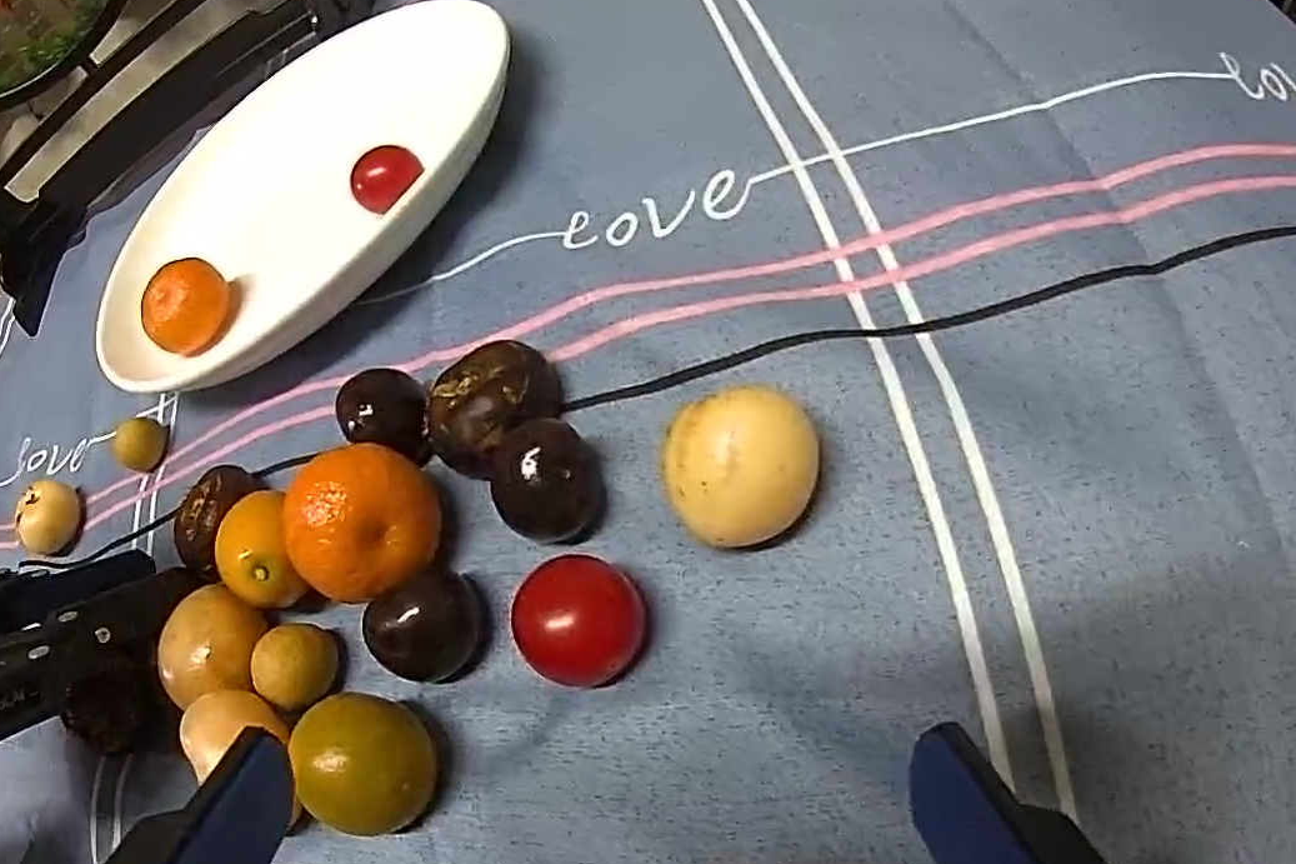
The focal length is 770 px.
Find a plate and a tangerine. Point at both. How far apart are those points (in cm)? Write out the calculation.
Plate: at (258, 200), depth ≈ 36.4 cm
Tangerine: at (363, 517), depth ≈ 20.0 cm
Gap in the image plane ≈ 21.4 cm
Depth gap = 36.4 − 20.0 = 16.4 cm
Total distance = √(gap in the image plane² + depth gap²) = √(21.4² + 16.4²) = 27.0 cm
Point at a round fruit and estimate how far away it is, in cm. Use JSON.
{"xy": [363, 753], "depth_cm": 17.6}
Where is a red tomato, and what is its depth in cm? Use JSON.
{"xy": [383, 171], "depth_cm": 27.6}
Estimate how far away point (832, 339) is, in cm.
19.7
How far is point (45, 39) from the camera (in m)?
0.35
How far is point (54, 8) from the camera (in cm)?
33.5
